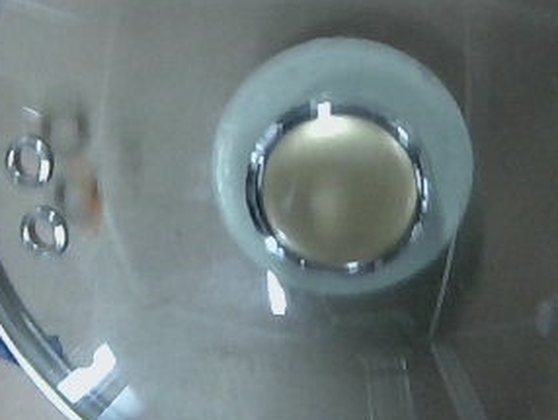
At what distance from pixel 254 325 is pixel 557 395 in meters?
0.098

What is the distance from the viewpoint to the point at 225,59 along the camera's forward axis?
0.271 metres

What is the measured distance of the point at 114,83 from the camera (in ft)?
0.904

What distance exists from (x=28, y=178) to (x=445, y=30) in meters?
0.137

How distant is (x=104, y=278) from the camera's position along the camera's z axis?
0.956ft

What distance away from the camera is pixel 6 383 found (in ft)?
0.996

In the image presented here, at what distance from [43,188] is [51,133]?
18 mm

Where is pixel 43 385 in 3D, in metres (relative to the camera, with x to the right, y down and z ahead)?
(-0.076, 0.057, 0.298)

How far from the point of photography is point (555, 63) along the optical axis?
263 mm

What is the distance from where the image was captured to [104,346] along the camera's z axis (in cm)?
29.7

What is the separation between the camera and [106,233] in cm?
28.8

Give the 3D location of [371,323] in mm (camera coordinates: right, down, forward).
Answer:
(29, 36, 287)

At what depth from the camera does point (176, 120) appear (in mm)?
277

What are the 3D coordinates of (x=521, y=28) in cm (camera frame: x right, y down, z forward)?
(7.1, -5.3, 26.1)

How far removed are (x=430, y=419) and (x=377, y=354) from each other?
2.7 centimetres

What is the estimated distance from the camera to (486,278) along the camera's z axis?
0.920ft

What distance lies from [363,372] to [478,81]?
99 mm
